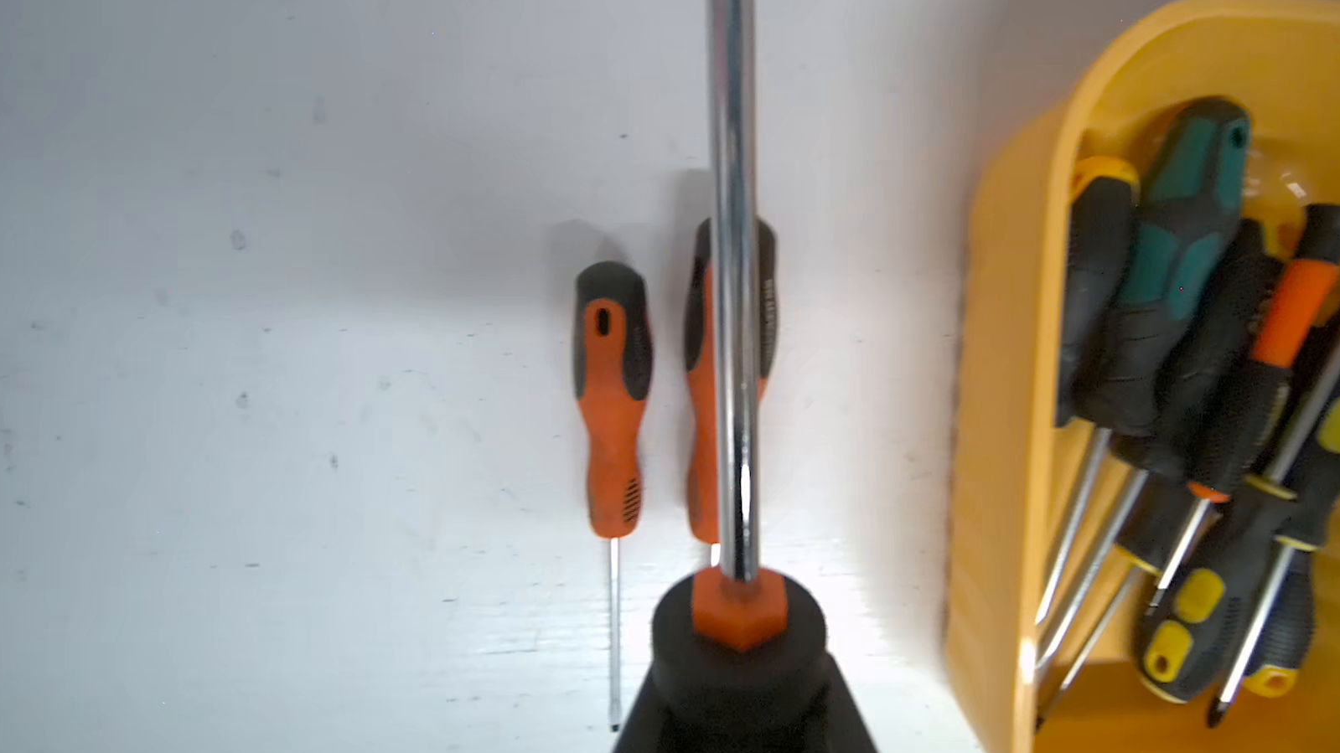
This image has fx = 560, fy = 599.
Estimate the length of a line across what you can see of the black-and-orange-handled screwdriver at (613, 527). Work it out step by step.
Physical size ~ 15.7 cm
Opposite edges: (613, 261), (613, 729)
Apparent size = 729 - 261 = 468 px
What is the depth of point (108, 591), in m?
0.182
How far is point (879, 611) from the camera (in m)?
0.213
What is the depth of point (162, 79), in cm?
17.3
